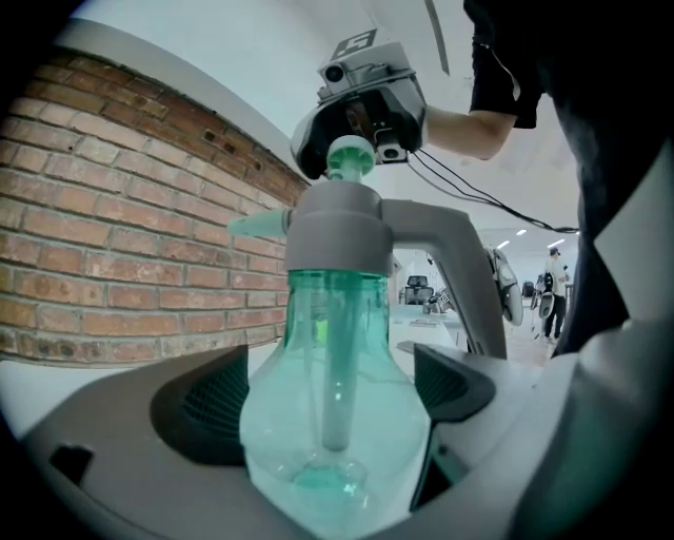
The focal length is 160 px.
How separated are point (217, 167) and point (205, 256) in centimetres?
26.6

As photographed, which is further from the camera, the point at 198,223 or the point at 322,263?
the point at 198,223

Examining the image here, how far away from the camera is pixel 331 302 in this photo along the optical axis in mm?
61

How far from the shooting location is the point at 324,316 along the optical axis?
0.198ft

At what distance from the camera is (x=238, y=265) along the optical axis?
0.43m

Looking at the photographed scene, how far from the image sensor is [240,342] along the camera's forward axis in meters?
0.41

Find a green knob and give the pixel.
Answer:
(349, 158)

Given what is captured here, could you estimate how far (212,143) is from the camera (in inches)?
12.87

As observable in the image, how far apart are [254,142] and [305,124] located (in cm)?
53.5

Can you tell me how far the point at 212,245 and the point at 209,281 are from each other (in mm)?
96

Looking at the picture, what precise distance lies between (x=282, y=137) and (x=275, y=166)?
147mm

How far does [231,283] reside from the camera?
408mm

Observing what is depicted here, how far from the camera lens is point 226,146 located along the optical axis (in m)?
0.37

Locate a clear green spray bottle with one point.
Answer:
(331,347)

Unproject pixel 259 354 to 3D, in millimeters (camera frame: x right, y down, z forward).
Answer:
(-219, 256, 414)

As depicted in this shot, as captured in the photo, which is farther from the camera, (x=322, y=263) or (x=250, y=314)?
(x=250, y=314)

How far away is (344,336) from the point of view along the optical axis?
60 mm

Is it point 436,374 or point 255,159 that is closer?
point 436,374

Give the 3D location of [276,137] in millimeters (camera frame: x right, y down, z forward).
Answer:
(-185, -425, 413)
